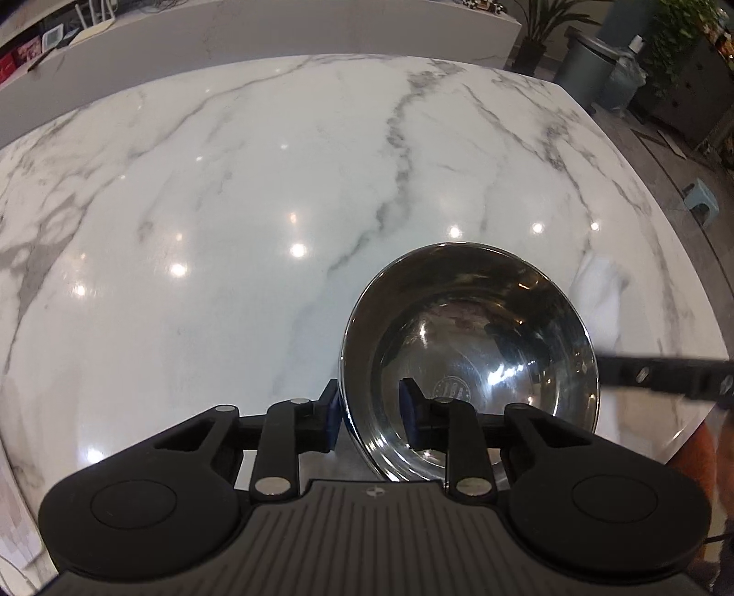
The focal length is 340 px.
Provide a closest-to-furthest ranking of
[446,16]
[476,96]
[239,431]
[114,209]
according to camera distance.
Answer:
[239,431] → [114,209] → [476,96] → [446,16]

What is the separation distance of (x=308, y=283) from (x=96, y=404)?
0.164 m

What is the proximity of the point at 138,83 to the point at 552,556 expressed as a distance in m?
1.517

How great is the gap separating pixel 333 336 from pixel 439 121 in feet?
0.848

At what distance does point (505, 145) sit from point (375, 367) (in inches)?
11.70

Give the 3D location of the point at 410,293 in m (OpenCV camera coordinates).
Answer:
(0.017, -0.006, 0.163)

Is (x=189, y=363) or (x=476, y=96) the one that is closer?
(x=189, y=363)

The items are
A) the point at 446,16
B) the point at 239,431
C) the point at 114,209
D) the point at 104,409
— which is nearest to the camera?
the point at 239,431

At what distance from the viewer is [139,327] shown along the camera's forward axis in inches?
7.24

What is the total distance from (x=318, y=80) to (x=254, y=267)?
258 mm

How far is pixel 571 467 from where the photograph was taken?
0.061 metres

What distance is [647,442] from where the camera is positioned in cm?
20.5

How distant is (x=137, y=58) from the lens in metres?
0.768

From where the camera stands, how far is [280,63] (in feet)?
1.103

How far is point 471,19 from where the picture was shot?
977mm

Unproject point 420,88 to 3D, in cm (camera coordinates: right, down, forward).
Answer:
(5.5, -26.1, 34.9)

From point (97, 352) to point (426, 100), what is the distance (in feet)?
1.294

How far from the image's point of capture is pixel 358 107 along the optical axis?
0.310 meters

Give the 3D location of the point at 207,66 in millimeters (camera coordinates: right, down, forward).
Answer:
(-619, -893, 932)

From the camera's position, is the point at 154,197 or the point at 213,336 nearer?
the point at 213,336

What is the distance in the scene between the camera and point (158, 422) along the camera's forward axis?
0.163m

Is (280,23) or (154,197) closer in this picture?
(154,197)

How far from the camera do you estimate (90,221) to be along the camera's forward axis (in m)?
0.208
